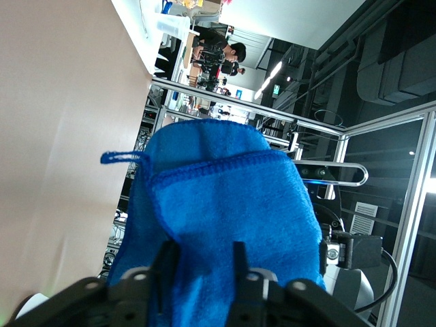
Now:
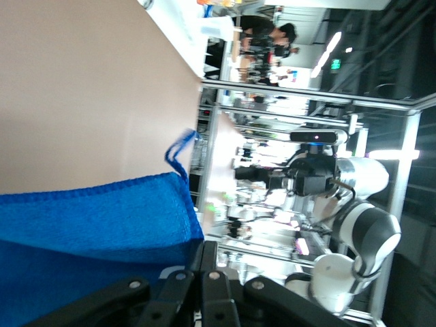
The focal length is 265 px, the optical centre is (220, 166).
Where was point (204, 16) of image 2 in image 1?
[162, 11]
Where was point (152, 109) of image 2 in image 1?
[95, 96]
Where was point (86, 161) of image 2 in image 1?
[2, 139]
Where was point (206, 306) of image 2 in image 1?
on the gripper
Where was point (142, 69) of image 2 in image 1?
[89, 48]
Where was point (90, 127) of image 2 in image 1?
[14, 99]
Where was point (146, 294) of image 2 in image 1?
on the gripper
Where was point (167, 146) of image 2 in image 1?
[107, 141]
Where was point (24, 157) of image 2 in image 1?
out of view
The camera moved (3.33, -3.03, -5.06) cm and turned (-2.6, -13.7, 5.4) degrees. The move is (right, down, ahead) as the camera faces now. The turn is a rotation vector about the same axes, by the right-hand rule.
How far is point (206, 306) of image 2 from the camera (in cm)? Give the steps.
Same point in image 1: it moves with the camera, so can't triangulate
Estimated depth ≈ 9.1 cm
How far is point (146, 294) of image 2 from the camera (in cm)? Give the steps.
Same point in image 1: it moves with the camera, so can't triangulate
Estimated depth ≈ 10.9 cm
